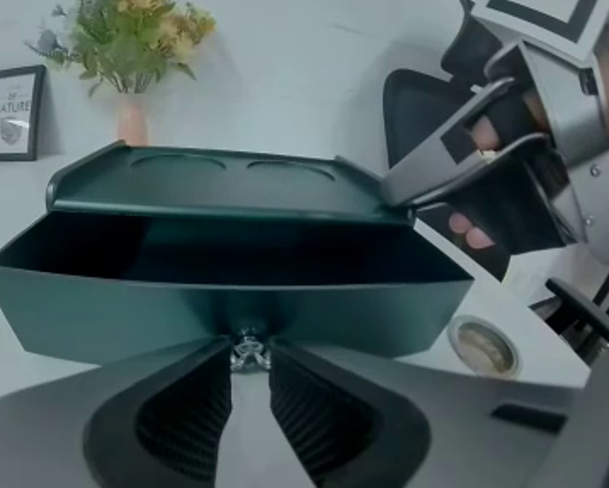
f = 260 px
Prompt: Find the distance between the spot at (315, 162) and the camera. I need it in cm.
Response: 26.9 cm

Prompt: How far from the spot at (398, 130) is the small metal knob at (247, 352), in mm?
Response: 542 mm

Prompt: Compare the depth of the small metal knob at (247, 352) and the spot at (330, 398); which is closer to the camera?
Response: the spot at (330, 398)

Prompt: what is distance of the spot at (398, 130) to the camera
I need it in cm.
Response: 51.2 cm

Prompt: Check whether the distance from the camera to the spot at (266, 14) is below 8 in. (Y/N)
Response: N

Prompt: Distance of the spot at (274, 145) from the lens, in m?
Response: 0.531 m

